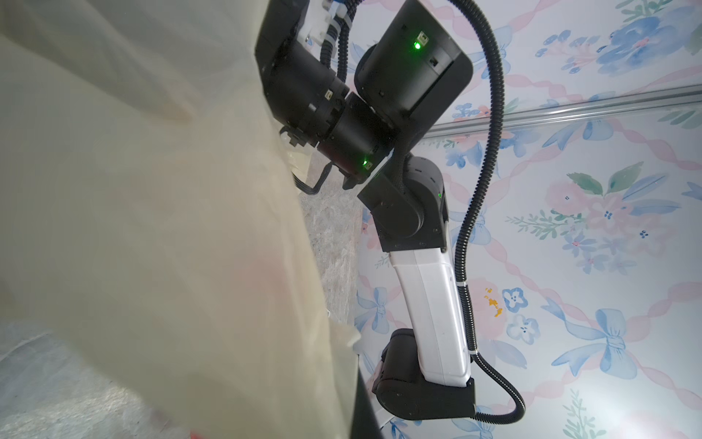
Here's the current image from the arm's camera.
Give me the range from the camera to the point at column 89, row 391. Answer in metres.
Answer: 0.231
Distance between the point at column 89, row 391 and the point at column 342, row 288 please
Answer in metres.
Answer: 0.550
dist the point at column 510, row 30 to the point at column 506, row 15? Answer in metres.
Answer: 0.039
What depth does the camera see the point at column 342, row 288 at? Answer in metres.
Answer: 0.730
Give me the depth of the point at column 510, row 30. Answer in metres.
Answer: 0.504
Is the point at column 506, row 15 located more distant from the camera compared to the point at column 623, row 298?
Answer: No.
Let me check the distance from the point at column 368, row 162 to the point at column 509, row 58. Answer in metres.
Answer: 0.591
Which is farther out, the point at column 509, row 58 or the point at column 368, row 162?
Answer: point at column 509, row 58
